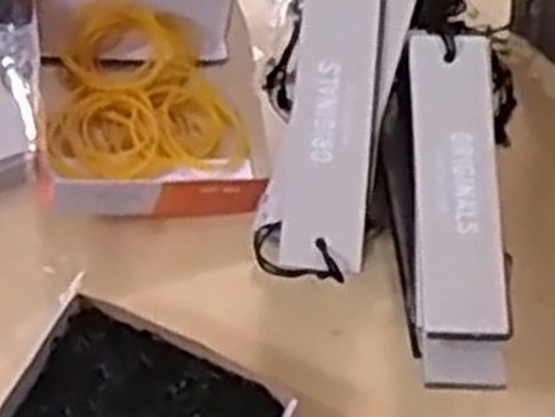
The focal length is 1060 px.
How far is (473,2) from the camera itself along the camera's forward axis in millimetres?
559

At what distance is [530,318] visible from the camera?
0.472 metres

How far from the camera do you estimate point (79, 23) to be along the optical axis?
1.639 ft

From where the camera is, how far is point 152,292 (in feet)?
1.537

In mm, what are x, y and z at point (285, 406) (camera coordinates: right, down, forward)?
(3, 78, 421)

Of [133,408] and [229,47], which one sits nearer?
[133,408]

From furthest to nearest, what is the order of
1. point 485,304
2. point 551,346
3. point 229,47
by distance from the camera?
point 229,47
point 551,346
point 485,304

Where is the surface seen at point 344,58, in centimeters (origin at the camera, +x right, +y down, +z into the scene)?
(2.7, -6.1, 43.7)

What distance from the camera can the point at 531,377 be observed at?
0.458 meters

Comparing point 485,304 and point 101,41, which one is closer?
point 485,304

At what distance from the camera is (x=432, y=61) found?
44.9 centimetres

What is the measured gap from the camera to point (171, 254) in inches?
18.88

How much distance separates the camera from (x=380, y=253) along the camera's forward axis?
48.1 cm

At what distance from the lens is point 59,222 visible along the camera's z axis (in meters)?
0.475

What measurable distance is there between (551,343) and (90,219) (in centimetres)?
20.9

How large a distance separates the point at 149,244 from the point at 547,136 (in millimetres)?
197

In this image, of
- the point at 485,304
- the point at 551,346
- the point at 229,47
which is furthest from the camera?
the point at 229,47

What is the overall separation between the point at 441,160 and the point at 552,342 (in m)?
0.101

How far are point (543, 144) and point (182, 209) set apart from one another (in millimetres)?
177

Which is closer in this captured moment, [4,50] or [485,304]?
[485,304]

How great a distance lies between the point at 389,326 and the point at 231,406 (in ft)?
0.271

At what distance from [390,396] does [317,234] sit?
8.5 cm

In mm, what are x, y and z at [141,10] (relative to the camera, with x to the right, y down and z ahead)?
(-64, -94, 503)
